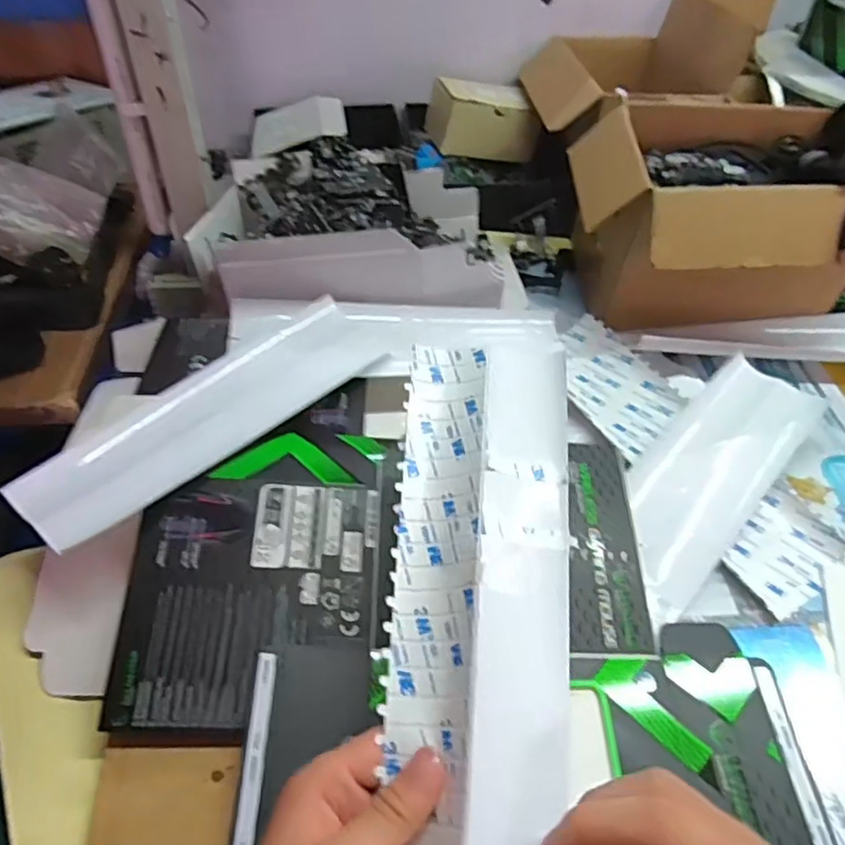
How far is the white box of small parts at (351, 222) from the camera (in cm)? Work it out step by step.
Edges: (187, 248), (493, 250)
Actual span ≈ 29.7 cm
Apparent span = √((493 - 187)² + (250 - 248)²) = 306 px
Focal length ≈ 650 px
Depth = focal length × actual span / apparent span = 650 × 29.7 / 306 = 63.1 cm
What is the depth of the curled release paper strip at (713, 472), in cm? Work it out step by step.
Edges: (819, 398), (657, 615)
Actual span ≈ 20.3 cm
Apparent span = √((819 - 657)² + (615 - 398)²) = 271 px
Depth = focal length × actual span / apparent span = 650 × 20.3 / 271 = 48.7 cm
